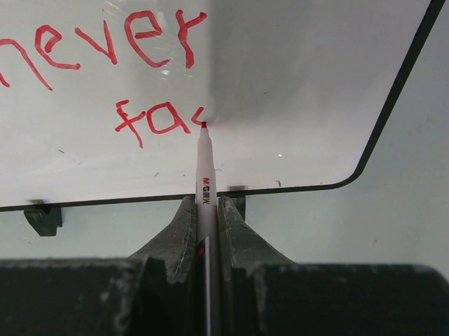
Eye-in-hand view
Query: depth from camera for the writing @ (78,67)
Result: 155 millimeters.
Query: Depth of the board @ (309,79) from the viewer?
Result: 169 millimeters.
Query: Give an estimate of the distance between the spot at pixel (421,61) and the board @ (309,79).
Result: 148 millimeters.
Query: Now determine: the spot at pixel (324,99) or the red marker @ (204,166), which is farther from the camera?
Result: The spot at pixel (324,99).
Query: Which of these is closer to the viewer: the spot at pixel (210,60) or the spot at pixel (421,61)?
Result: The spot at pixel (210,60).
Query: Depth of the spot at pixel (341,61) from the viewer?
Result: 162 millimeters.
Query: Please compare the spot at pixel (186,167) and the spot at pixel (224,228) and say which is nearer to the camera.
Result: The spot at pixel (224,228).
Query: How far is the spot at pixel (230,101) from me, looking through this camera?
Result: 178 millimeters.
